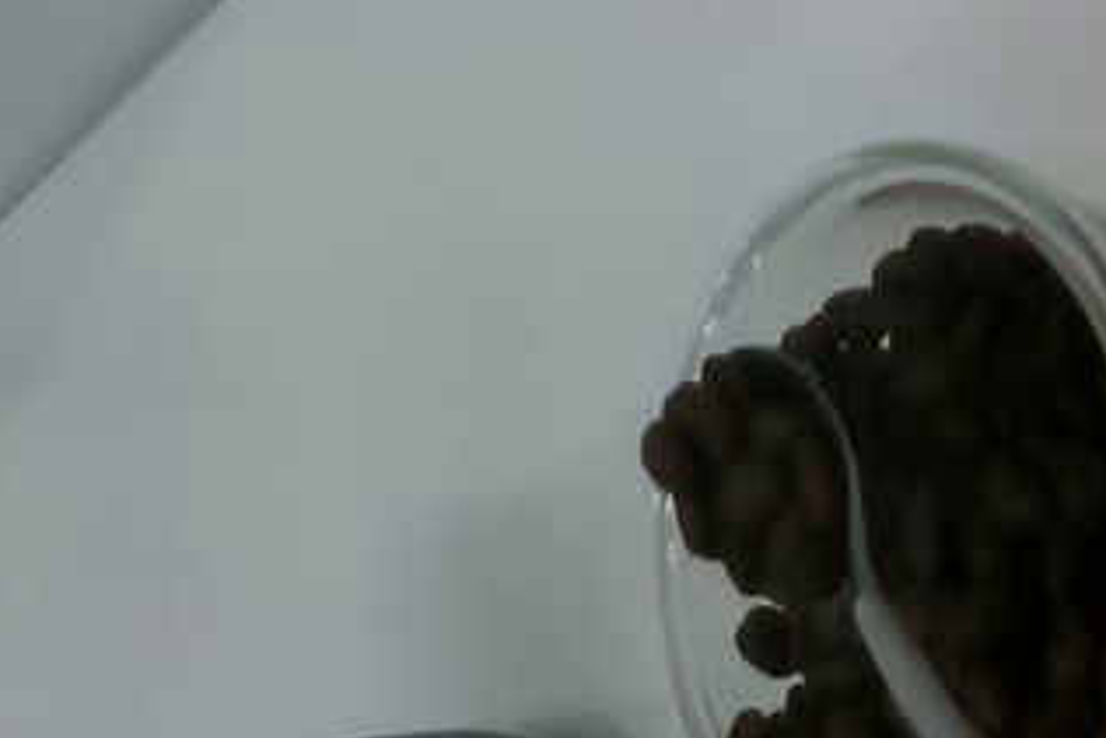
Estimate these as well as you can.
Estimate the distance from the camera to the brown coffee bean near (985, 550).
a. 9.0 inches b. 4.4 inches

a.

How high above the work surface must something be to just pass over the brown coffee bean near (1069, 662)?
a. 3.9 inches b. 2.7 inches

b.

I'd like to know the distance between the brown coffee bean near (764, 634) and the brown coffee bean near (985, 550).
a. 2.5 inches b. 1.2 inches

b.

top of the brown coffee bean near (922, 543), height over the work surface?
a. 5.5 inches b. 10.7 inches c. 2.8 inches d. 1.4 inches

c.

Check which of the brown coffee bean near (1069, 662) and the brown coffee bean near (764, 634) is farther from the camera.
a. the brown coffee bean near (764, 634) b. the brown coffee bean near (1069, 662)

a.

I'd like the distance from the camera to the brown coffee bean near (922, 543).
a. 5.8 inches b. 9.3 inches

b.

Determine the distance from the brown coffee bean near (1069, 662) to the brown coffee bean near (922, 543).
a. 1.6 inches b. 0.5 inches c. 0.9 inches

c.

